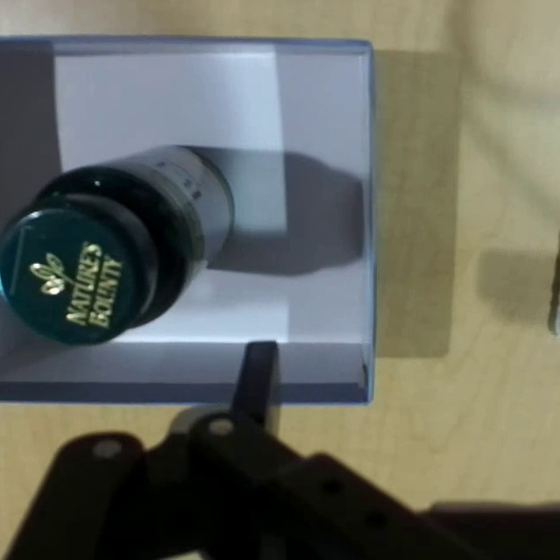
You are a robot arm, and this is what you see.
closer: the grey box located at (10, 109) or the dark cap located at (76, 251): the dark cap
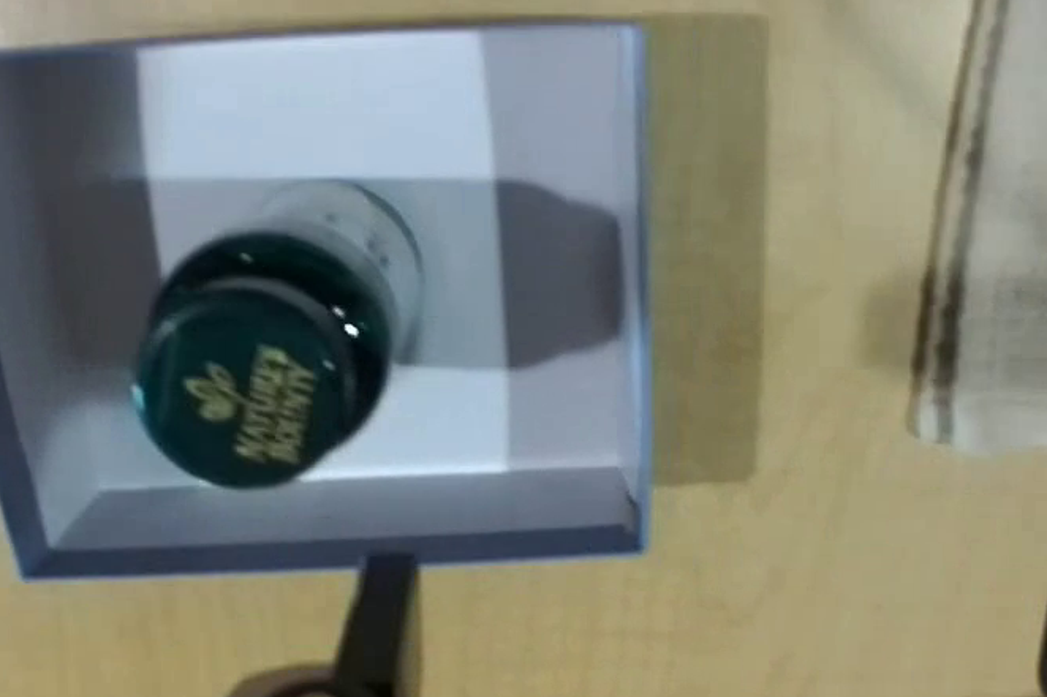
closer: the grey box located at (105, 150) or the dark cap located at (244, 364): the dark cap
